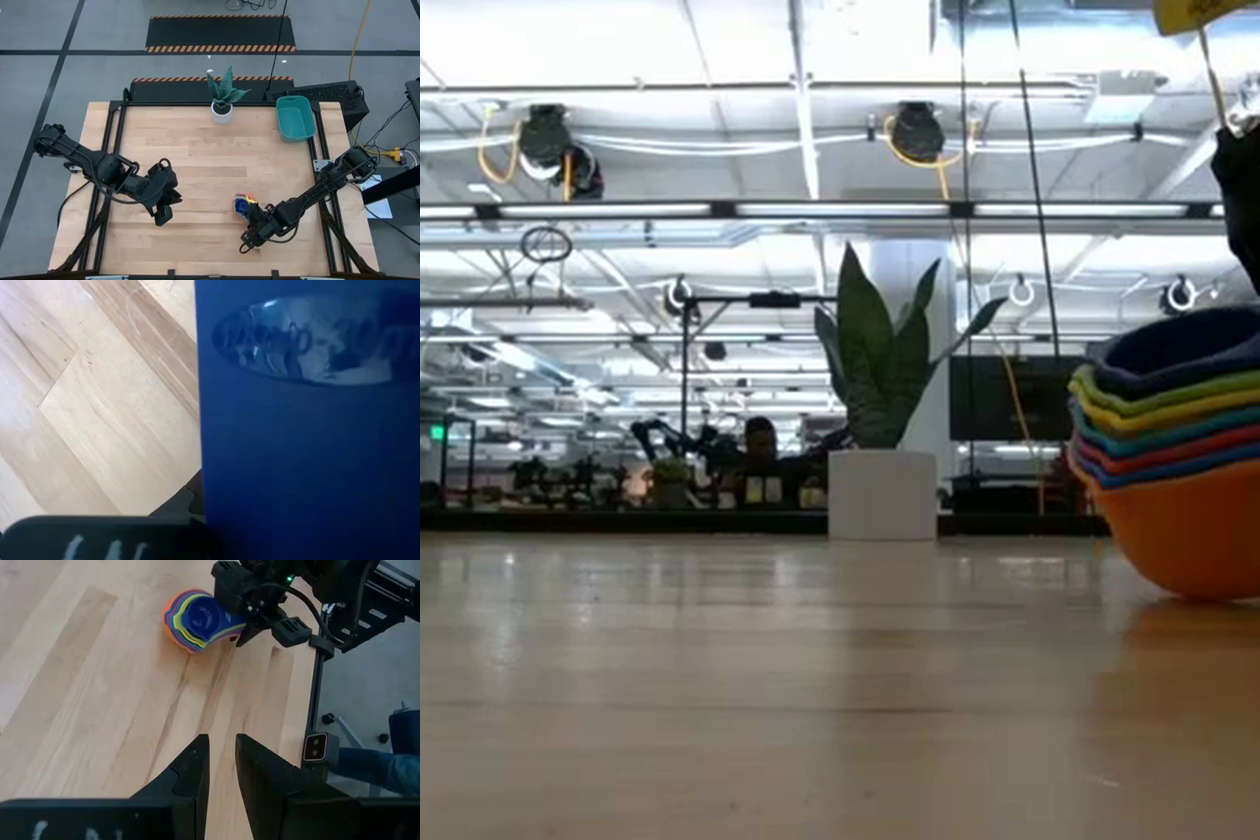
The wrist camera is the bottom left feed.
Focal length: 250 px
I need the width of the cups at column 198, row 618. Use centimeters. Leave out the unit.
8.9
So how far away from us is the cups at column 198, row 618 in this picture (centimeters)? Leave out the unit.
35.4
